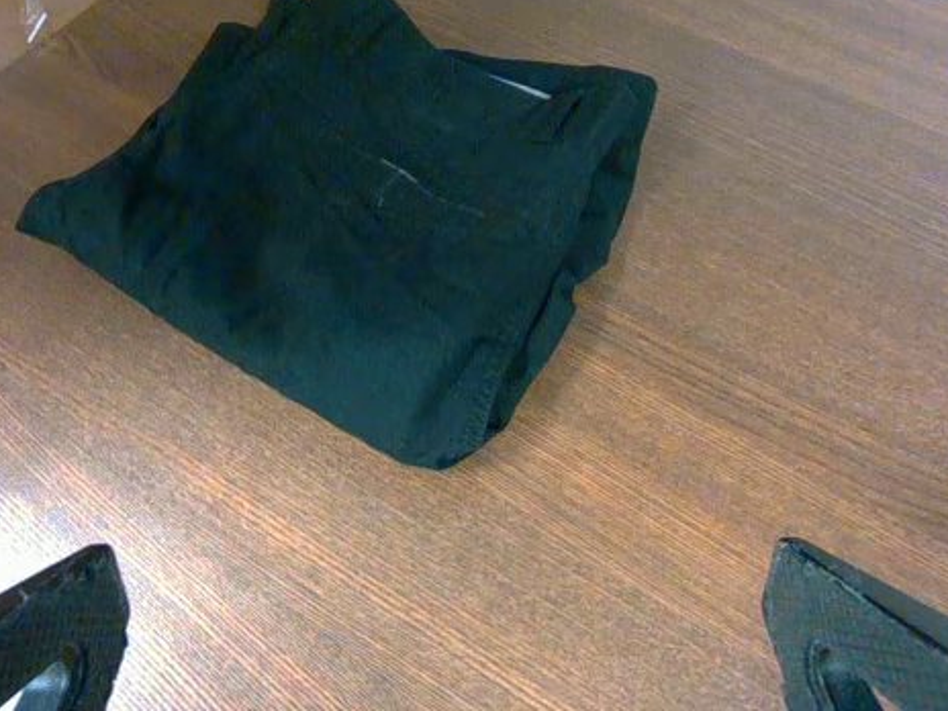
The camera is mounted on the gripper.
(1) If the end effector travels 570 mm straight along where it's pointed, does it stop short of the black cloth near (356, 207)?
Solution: No
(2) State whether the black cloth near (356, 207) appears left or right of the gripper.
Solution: Horizontally, the black cloth near (356, 207) is offset from the gripper to the left.
